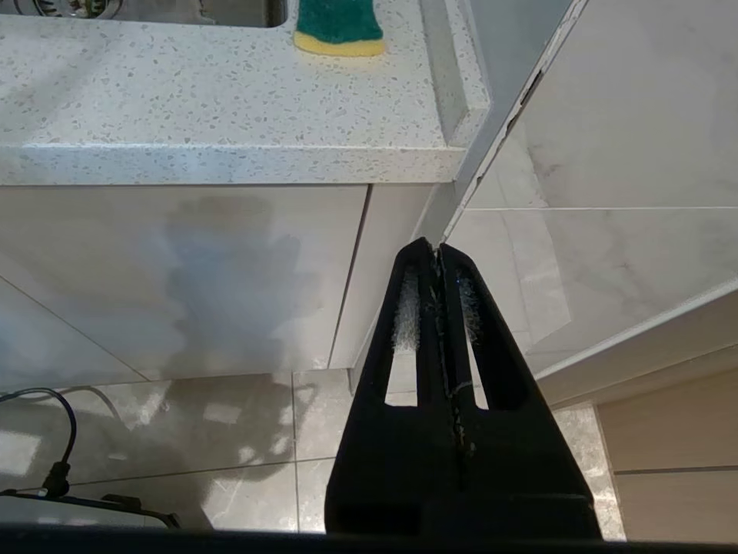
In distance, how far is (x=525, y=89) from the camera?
0.253 metres

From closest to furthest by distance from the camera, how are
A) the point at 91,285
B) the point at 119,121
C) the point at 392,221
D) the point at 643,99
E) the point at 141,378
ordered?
the point at 643,99, the point at 119,121, the point at 392,221, the point at 91,285, the point at 141,378

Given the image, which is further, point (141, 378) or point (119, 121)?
point (141, 378)

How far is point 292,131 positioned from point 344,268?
0.254 metres

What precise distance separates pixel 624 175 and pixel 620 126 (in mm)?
67

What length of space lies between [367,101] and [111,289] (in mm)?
381

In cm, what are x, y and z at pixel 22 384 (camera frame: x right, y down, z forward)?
(-65.8, 20.4, 95.7)

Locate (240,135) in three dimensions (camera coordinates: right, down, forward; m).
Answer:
(-0.080, -0.088, 0.311)

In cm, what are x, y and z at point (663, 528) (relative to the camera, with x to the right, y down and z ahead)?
(63.5, 54.1, 103.0)

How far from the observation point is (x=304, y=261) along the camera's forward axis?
53.4cm

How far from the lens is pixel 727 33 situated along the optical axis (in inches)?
8.98

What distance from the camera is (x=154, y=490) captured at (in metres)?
1.019

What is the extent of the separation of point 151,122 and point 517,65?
218mm

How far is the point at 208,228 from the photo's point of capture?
0.438 meters

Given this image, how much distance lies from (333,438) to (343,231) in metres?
0.757

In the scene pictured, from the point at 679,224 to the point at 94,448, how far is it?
1.095 meters

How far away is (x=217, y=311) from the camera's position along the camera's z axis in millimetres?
656

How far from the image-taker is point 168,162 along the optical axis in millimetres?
316

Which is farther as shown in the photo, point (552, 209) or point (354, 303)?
point (354, 303)

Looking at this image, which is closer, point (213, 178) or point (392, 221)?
point (213, 178)

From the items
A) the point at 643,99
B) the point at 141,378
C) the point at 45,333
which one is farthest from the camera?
the point at 141,378

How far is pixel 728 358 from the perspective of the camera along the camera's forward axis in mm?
702

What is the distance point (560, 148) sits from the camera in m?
0.301
